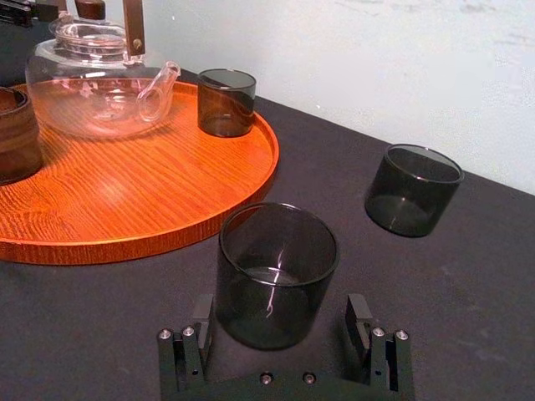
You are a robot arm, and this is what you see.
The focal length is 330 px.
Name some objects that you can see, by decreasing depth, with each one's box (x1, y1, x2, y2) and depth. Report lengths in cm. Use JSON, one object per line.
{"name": "dark glass cup", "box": [197, 69, 256, 137], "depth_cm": 35.3}
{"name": "clear glass teapot", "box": [26, 14, 180, 138], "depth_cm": 30.0}
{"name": "round wooden tray", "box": [0, 83, 279, 265], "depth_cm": 29.6}
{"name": "dark glass cup", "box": [365, 145, 464, 237], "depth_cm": 26.0}
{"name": "dark glass cup", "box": [216, 203, 338, 349], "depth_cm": 22.8}

